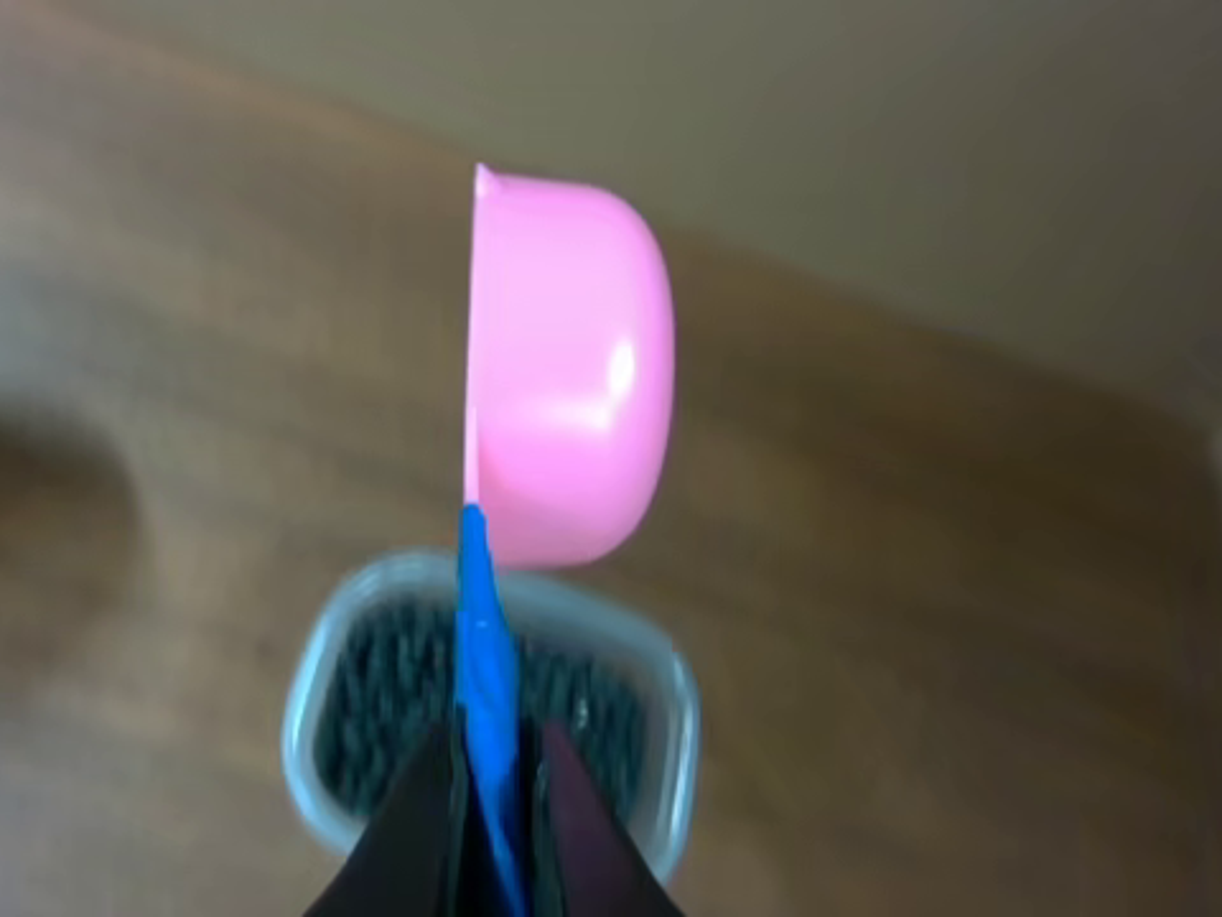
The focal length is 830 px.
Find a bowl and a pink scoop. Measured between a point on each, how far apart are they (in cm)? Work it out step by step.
Bowl: pixel (568, 620), depth: about 35.0 cm
Pink scoop: pixel (568, 396), depth: about 11.9 cm
Gap in the image plane: about 8.0 cm
Depth gap = 35.0 - 11.9 = 23.1 cm
Straight-line distance = sqrt(gap in the image plane^2 + depth gap^2) = sqrt(8.0^2 + 23.1^2) = 24.4 cm
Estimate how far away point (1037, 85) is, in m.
0.413
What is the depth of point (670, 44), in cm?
44.0
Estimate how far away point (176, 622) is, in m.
0.378
